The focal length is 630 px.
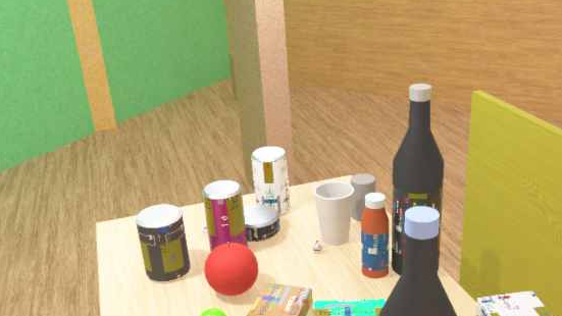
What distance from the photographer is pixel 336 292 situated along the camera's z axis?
95.9cm

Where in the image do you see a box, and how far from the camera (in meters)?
[279, 310], 0.883 meters

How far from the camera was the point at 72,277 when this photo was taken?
7.855 feet

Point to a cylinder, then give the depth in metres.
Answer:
[360, 190], 1.132 metres

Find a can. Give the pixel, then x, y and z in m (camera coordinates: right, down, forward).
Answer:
(224, 213), at (-0.092, 0.092, 1.031)

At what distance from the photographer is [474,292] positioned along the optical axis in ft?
4.915

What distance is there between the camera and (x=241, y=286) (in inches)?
36.93

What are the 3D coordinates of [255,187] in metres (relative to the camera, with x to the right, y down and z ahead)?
(-0.048, 0.056, 1.190)

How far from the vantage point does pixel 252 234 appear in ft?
3.636

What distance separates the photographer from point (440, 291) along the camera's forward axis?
56.8 cm

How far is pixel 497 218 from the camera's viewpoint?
1354 millimetres

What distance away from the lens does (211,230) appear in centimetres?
105.4
